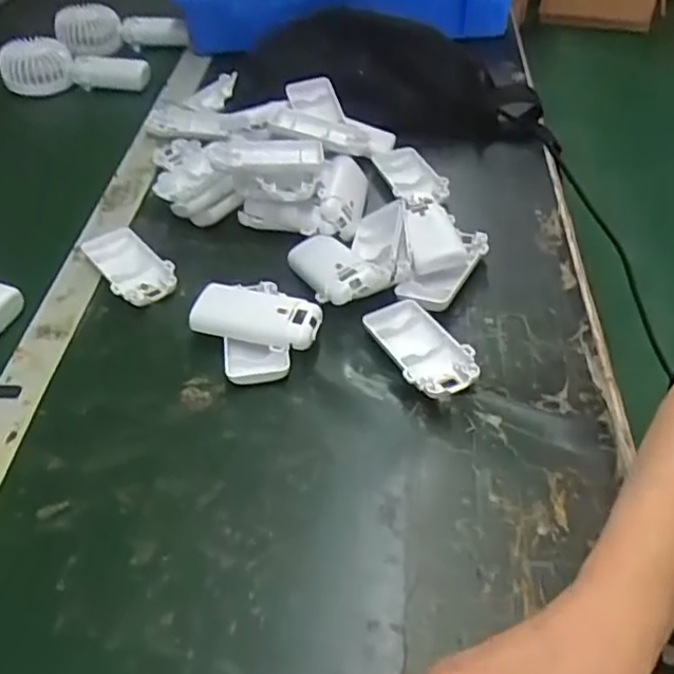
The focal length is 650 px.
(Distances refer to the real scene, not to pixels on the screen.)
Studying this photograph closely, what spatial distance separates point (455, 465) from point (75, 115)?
2.508 feet

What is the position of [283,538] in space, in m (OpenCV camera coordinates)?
(-0.031, 0.118, 0.382)

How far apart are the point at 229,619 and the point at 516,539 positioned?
0.543 ft

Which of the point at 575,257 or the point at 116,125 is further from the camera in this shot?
the point at 116,125

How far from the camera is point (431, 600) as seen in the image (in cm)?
35.0

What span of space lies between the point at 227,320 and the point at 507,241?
370mm

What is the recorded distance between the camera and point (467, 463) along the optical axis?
1.338 feet

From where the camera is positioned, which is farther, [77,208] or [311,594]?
[77,208]

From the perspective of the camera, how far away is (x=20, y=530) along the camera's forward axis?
0.390 m

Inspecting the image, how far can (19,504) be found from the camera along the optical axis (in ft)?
1.326

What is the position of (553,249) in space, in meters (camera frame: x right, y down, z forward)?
(0.186, -0.075, 0.561)

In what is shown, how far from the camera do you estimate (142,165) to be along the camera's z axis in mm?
688

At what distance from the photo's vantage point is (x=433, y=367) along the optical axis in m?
0.450

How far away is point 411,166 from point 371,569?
411 mm

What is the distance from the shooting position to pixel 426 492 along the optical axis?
0.394m

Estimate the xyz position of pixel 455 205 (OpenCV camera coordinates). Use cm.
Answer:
(12.8, -14.2, 70.3)

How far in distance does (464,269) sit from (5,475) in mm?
357

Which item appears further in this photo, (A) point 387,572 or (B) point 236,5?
(B) point 236,5

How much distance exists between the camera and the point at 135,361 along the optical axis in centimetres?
48.8

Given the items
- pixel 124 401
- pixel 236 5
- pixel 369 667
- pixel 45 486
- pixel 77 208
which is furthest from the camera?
pixel 77 208

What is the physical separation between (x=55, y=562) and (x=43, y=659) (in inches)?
2.07

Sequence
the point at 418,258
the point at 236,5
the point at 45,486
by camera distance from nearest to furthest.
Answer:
the point at 45,486 < the point at 418,258 < the point at 236,5

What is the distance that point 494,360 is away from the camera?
468 millimetres
